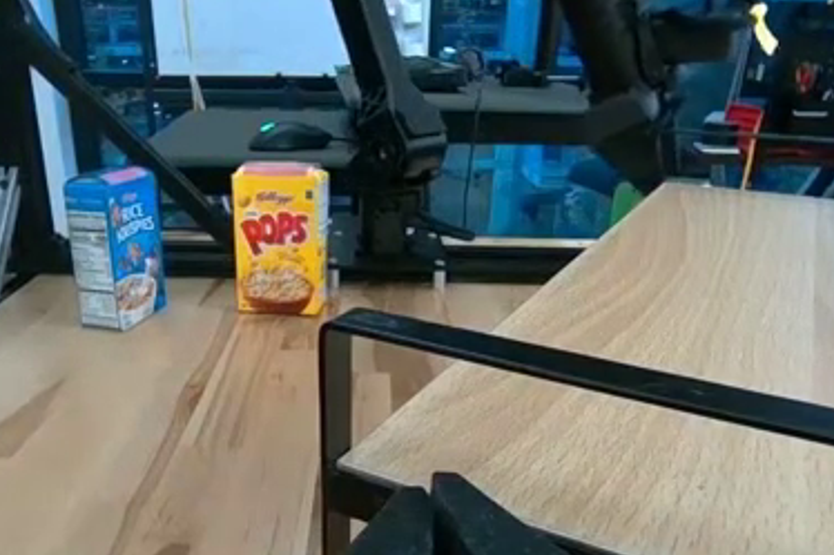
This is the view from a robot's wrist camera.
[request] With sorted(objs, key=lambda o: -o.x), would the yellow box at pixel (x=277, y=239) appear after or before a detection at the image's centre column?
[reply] After.
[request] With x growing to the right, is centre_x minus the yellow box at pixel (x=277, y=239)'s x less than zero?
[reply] No.
